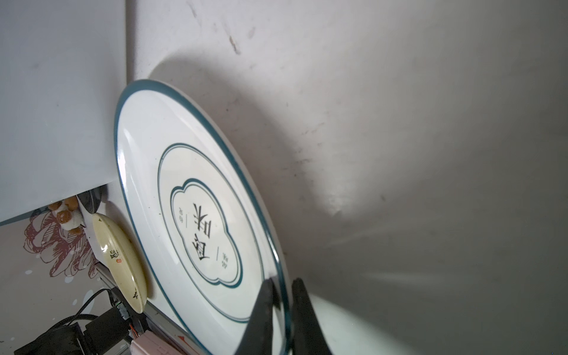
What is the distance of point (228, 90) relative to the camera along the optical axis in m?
0.089

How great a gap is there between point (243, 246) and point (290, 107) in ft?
0.244

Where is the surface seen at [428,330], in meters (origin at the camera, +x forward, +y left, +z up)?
(0.070, -0.051, -0.051)

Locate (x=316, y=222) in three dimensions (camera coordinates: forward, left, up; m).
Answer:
(0.084, -0.014, -0.019)

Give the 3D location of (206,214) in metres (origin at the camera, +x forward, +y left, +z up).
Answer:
(0.125, 0.048, -0.024)

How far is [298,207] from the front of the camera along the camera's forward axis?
0.087 m

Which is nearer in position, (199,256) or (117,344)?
(199,256)

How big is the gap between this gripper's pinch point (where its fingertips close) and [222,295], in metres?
0.070

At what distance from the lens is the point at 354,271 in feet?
0.266

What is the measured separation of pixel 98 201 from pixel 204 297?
235 millimetres

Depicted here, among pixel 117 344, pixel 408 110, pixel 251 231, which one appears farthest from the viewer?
pixel 117 344

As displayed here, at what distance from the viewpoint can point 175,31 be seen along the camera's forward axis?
9.9cm

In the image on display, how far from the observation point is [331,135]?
0.069m

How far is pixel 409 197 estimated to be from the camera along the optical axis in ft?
0.201

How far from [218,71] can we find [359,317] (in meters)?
0.119

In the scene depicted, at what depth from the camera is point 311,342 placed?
0.197 feet

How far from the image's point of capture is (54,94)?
0.114 meters

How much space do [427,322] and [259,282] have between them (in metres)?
0.074

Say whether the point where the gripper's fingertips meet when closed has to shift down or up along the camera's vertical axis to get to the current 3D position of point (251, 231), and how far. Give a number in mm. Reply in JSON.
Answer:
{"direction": "up", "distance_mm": 23}

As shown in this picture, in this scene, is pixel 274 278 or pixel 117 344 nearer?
pixel 274 278

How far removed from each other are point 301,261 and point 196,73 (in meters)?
0.101

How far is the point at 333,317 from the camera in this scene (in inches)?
3.73

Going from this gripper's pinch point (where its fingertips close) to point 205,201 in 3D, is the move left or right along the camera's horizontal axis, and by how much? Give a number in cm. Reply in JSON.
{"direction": "left", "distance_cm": 4.6}

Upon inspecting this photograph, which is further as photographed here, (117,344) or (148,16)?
(117,344)

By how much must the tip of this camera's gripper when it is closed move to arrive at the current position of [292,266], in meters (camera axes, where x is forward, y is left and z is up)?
(0.007, -0.006, 0.007)

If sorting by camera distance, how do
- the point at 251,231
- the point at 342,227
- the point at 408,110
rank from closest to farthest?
1. the point at 408,110
2. the point at 342,227
3. the point at 251,231

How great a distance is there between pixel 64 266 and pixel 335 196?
851 mm
